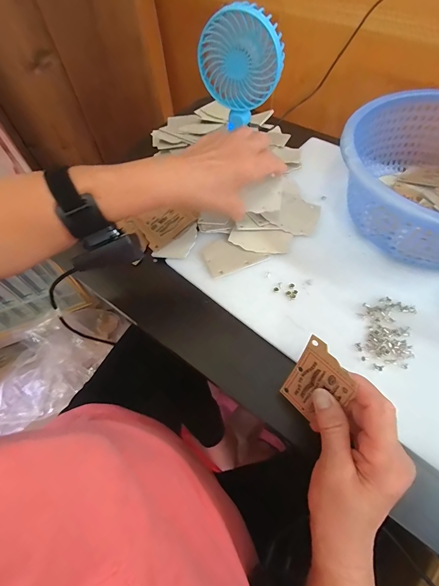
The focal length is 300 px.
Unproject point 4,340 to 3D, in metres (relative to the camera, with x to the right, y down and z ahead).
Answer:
(-0.731, 0.160, 1.005)

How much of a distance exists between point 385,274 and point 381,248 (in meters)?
0.046

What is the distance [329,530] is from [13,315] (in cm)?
123.2

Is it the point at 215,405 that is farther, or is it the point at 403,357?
the point at 215,405

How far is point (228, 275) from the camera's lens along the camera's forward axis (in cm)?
38.9

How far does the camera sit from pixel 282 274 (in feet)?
1.265

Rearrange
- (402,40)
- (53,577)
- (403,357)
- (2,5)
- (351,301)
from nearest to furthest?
(53,577), (403,357), (351,301), (2,5), (402,40)

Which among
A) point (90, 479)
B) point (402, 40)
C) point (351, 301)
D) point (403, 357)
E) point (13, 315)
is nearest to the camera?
point (90, 479)

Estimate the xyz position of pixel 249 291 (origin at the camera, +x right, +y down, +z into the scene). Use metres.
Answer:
(0.038, -0.002, 0.377)

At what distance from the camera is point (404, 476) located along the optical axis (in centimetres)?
20.7

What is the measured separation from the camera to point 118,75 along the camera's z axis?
0.695 m

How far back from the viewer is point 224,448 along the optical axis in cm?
84.1

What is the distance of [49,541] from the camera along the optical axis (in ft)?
0.577

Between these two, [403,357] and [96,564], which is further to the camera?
[403,357]

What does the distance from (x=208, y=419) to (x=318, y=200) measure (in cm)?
60.1

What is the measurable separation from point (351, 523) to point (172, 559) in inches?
5.20

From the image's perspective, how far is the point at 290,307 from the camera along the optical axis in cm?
36.3

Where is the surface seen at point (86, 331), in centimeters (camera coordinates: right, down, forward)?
(-46.8, 13.7, 104.0)

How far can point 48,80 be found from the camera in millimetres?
636

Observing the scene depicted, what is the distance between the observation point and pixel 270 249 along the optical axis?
15.93 inches

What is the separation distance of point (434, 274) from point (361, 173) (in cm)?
16.0

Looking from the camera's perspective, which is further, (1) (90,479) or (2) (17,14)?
(2) (17,14)

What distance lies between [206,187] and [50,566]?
308 millimetres
